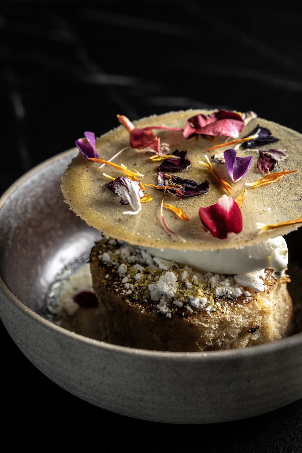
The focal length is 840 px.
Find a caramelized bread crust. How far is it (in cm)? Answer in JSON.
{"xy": [186, 317], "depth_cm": 28.3}
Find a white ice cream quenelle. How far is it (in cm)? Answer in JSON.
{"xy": [232, 258], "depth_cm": 28.2}
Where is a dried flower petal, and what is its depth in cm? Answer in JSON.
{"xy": [143, 135], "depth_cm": 31.3}
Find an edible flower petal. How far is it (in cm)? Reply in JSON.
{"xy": [214, 124], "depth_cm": 31.2}
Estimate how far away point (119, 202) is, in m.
0.281
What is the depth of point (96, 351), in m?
0.255
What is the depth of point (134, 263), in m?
0.303
